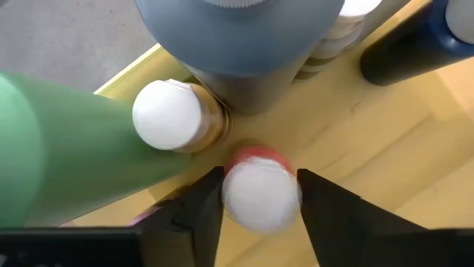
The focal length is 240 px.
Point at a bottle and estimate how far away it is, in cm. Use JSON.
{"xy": [426, 44], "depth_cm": 11.4}
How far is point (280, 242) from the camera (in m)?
0.188
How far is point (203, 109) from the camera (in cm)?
9.3
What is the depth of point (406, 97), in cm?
18.0
